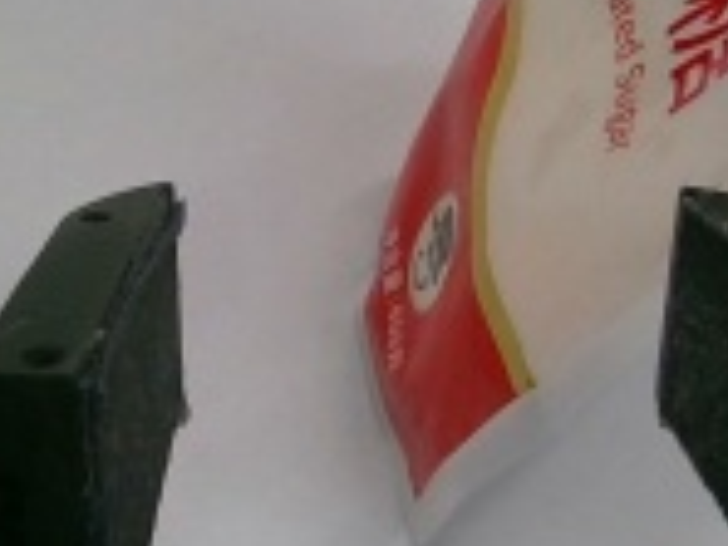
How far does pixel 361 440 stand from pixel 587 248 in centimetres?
7.9

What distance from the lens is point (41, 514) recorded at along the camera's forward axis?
77 millimetres

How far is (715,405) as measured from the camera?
0.320ft

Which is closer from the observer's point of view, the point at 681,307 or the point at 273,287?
the point at 681,307

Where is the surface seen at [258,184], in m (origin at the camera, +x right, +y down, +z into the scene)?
(-0.024, -0.020, 0.237)

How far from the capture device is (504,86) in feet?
0.59

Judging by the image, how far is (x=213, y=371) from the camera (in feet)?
0.69

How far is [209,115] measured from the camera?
0.792 ft

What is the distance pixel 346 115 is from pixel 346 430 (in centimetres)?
8.0

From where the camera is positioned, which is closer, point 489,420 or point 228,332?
point 489,420

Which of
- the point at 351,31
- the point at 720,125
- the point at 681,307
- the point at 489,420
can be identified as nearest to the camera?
the point at 681,307

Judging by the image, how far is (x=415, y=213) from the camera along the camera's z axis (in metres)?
0.20

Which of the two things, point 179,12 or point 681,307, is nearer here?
point 681,307

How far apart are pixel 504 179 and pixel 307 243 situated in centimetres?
7.2

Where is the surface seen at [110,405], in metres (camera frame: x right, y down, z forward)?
(-0.019, 0.010, 0.080)

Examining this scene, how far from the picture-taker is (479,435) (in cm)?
16.6

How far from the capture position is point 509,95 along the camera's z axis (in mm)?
179

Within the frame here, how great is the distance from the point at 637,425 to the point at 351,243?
0.07 metres

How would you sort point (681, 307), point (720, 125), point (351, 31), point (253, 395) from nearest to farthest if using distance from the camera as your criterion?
1. point (681, 307)
2. point (720, 125)
3. point (253, 395)
4. point (351, 31)

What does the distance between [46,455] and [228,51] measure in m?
0.19

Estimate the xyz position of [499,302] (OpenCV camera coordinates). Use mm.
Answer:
(20, 4, 164)

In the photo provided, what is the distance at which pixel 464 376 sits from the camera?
0.556ft

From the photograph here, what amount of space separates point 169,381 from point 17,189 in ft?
0.43
